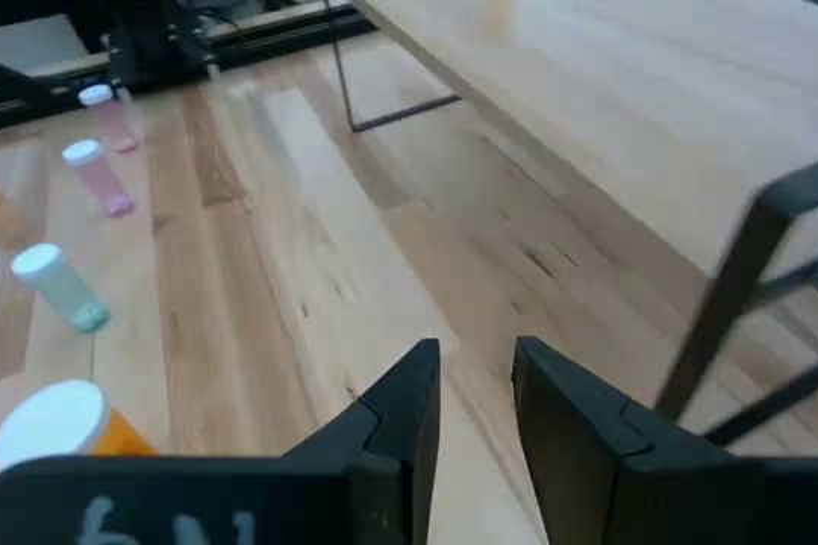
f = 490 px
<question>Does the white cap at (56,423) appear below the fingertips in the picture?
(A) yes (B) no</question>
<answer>A</answer>
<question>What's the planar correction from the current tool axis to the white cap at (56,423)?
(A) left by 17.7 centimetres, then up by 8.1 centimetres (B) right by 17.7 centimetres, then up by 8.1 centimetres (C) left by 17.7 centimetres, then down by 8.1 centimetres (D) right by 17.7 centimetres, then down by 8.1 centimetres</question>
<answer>C</answer>
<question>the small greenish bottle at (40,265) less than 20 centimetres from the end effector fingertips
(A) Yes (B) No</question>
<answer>B</answer>
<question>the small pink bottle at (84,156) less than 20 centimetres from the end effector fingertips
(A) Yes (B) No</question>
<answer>B</answer>
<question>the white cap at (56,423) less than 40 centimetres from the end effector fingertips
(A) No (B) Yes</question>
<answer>B</answer>
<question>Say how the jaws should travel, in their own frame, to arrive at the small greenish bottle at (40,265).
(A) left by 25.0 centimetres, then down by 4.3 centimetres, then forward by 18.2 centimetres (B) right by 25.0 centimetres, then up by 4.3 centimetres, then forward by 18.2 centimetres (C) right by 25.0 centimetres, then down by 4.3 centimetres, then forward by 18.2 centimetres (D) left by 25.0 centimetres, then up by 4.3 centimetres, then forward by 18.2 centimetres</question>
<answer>A</answer>
